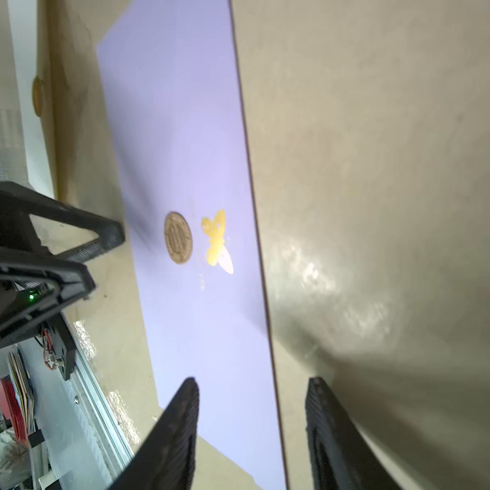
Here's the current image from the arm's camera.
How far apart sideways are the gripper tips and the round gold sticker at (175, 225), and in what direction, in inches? 1.6 in left
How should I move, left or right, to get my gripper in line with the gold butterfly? left
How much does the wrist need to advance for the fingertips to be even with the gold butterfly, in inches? 2.0 in
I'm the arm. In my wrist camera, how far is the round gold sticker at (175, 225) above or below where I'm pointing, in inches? 1.2 in up
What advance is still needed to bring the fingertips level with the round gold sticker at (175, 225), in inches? 2.7 in
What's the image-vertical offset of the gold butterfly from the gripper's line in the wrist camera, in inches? 1.5 in up
